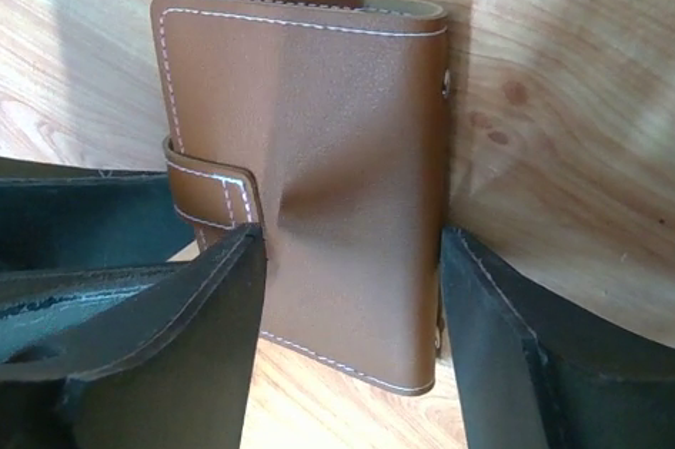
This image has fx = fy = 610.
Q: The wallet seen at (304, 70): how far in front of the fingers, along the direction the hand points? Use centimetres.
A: 1.9 cm
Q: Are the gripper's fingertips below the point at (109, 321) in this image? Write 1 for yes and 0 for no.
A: 0
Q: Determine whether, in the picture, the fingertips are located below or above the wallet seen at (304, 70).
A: below
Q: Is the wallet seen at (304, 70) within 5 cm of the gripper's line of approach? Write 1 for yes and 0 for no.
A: 1
